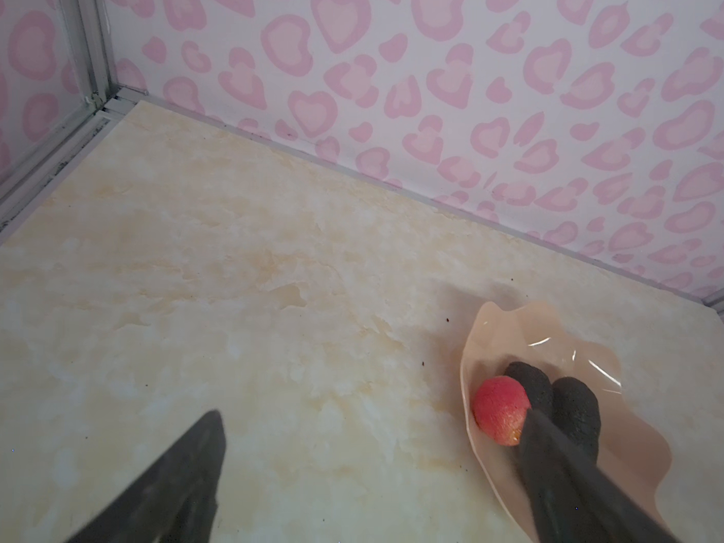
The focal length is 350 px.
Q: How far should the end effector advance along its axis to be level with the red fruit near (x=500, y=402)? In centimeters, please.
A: 16.5 centimeters forward.
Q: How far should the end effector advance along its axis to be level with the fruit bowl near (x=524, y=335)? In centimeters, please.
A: 27.1 centimeters forward.
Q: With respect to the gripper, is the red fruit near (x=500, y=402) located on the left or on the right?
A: It's right for the red fruit near (x=500, y=402).
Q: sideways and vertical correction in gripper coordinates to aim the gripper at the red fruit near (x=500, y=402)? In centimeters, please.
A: The sideways and vertical offset from the gripper's axis to the red fruit near (x=500, y=402) is 12.7 centimeters to the right and 19.5 centimeters down.
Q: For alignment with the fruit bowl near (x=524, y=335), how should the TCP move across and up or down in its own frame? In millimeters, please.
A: Shift 197 millimeters to the right and 215 millimeters down.
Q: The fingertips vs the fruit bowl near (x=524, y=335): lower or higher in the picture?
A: The fingertips are lower in the picture.
